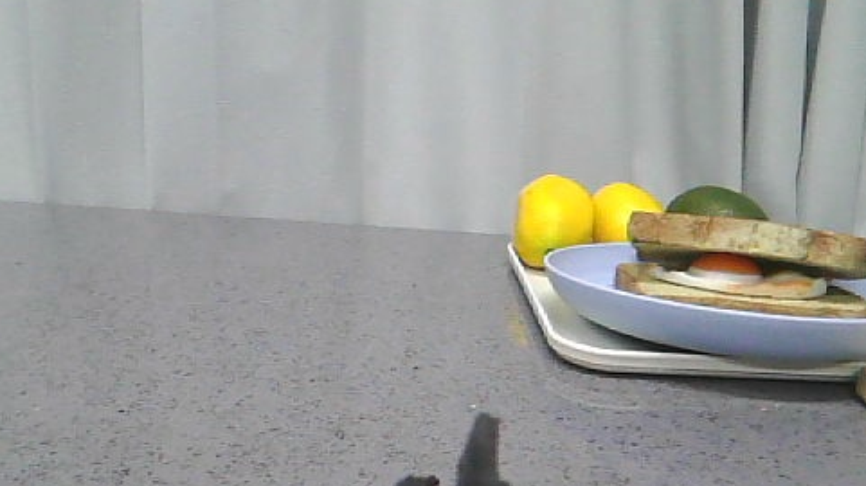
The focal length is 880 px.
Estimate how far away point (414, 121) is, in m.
0.76
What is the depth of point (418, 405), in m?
0.42
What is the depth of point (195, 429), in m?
0.38
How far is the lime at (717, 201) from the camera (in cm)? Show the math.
Actual size ≈ 6.1 cm
Endpoints: (674, 198), (757, 204)
Apparent size = √((757 − 674)² + (204 − 198)²) = 83 px
Depth = focal length × actual size / apparent size = 880 × 6.1 / 83 = 64.7 cm
